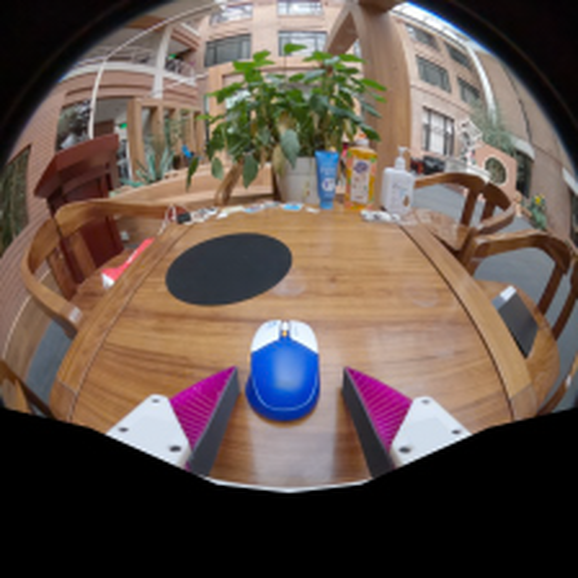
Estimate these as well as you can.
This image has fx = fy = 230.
is the point at (153, 212) more distant from the lens than the point at (140, 401)
yes
Guess how far the point at (383, 267) is from the lens. Use centimetres. Tell me briefly.
Somewhere near 34.6 centimetres.
How far from the camera would you say the point at (447, 145) is, in centimetres? Tell me briefly.
Close to 491.9 centimetres.
camera to the point at (112, 298) distance pls
Use centimetres. Tell me briefly.
Somewhere near 29.4 centimetres.
Is the point at (272, 176) in front of the point at (166, 305), as seen from the camera?
no
The point at (140, 401) to the point at (112, 298), how far, in centimetres? Answer in a sentence.
I get 22.0 centimetres.
